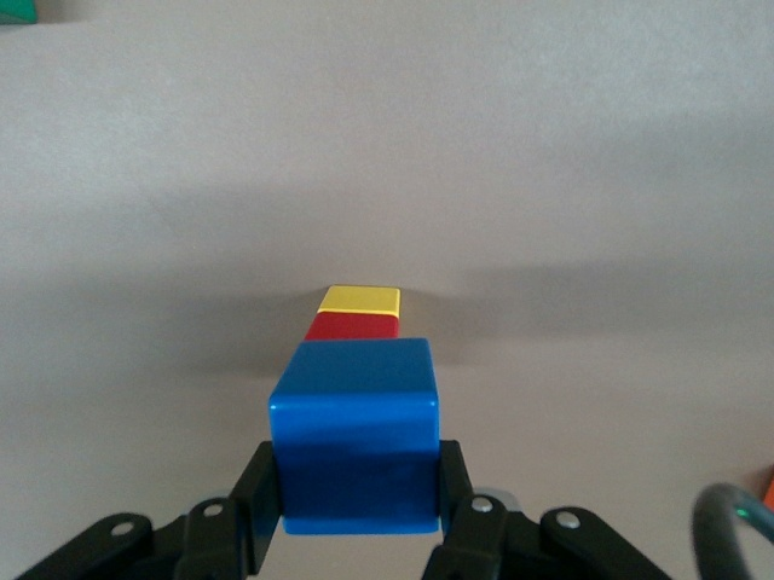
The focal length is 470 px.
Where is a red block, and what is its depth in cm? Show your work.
Position in the image: (331, 325)
Endpoints: (311, 326), (398, 324)
Size in the image = sqrt((398 - 311)^2 + (326 - 324)^2) = 87 px
Physical size: about 4.9 cm
Depth = focal length * physical size / size in the image = 470 * 4.9 / 87 = 26.5 cm
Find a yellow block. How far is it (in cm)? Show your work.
Position in the image: (342, 299)
Endpoints: (324, 298), (400, 302)
Size in the image = sqrt((400 - 324)^2 + (302 - 298)^2) = 76 px
Physical size: about 4.9 cm
Depth = focal length * physical size / size in the image = 470 * 4.9 / 76 = 30.3 cm
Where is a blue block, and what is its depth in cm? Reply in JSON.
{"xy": [353, 404], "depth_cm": 13.5}
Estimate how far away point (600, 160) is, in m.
0.294
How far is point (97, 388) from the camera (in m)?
0.363
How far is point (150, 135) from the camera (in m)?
0.300
